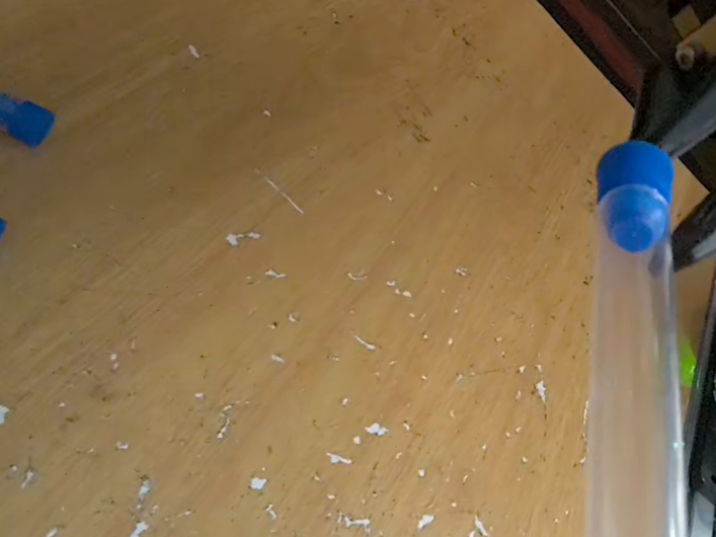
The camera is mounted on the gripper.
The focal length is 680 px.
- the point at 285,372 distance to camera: 36.5 cm
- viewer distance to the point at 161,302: 35.8 cm
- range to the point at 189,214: 38.5 cm
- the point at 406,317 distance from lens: 41.3 cm
